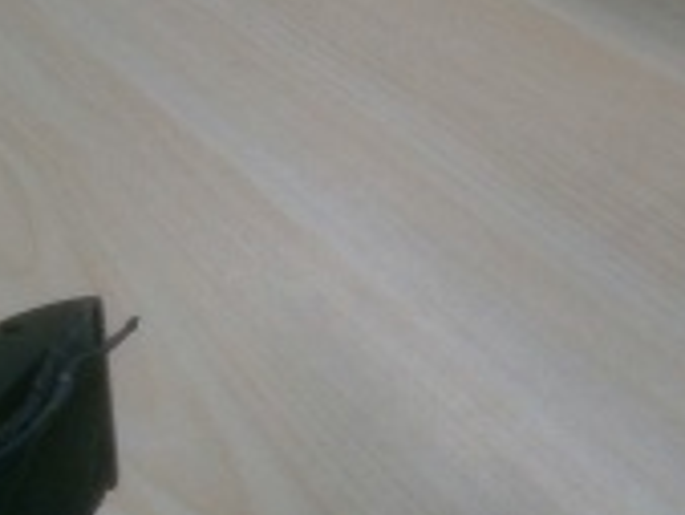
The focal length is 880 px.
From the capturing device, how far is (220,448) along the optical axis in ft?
0.512

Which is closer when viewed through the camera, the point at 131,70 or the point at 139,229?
the point at 139,229

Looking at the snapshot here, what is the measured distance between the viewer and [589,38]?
0.659ft

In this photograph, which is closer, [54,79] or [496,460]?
[496,460]

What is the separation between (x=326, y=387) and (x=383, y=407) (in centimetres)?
1.1

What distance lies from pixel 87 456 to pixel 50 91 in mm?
152

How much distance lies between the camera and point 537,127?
188 millimetres

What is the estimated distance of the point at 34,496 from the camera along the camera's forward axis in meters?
0.075

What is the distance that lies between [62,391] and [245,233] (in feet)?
0.342

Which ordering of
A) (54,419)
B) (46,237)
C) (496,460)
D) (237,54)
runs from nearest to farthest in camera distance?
(54,419) → (496,460) → (46,237) → (237,54)

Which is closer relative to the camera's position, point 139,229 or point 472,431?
point 472,431

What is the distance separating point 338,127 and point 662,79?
0.071 m

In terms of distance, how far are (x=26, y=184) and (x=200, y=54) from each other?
0.171ft

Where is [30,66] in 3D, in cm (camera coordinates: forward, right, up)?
(22.4, -7.8, 4.8)

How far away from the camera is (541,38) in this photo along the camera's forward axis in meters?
0.203

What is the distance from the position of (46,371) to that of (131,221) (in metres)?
0.110

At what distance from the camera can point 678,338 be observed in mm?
155

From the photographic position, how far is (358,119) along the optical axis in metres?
0.197

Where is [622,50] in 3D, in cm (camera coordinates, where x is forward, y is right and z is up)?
(19.7, 6.3, 4.6)

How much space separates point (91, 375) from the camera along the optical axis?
8.7 cm

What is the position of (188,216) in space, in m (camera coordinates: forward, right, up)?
(0.188, -0.032, 0.008)

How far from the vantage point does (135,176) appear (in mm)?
197

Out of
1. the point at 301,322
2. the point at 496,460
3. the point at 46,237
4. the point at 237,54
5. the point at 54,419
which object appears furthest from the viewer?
the point at 237,54
